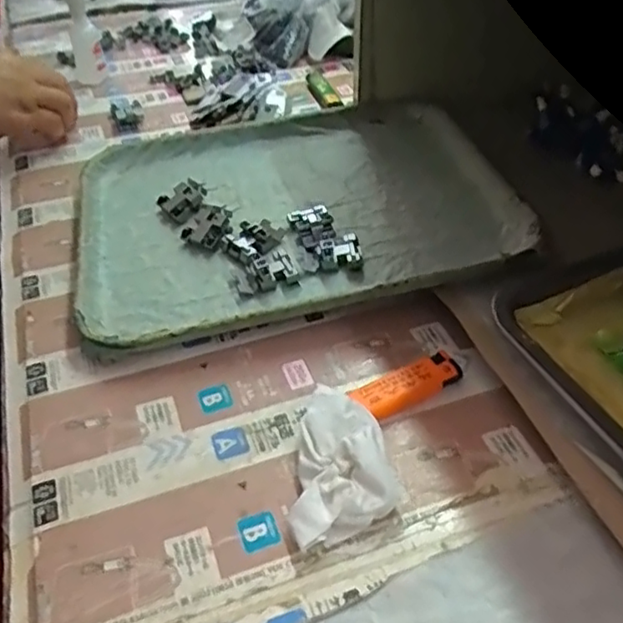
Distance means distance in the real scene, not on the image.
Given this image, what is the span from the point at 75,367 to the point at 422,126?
390 millimetres

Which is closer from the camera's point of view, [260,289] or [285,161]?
[260,289]

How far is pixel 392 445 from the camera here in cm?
38.2

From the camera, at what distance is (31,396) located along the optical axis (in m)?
0.411

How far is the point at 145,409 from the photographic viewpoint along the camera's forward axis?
15.85 inches

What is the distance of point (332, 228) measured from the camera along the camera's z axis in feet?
1.630

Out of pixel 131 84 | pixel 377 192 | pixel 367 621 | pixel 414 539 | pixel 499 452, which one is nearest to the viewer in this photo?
pixel 367 621

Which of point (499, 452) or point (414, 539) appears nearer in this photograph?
point (414, 539)

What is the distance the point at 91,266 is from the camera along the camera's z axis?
49.5 centimetres

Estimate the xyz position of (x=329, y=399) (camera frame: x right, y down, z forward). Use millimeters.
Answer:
(11, 52, 376)

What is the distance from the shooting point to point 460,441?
382 mm

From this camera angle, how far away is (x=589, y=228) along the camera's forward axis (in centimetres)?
48.1

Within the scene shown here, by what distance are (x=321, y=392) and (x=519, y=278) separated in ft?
0.531

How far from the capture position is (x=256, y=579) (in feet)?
1.062

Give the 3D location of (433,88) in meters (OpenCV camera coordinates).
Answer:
(0.121, -0.221, 0.631)

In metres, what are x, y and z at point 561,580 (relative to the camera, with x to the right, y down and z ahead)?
(0.125, 0.135, 0.320)

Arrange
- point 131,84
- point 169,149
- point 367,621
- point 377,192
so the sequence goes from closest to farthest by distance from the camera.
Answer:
point 367,621
point 377,192
point 169,149
point 131,84

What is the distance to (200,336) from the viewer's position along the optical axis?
0.432 m

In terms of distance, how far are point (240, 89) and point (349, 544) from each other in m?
0.510

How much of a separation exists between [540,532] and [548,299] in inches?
6.19

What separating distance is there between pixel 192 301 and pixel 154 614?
0.707 feet

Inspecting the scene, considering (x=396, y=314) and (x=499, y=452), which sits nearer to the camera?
(x=499, y=452)

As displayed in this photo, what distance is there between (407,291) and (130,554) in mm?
241
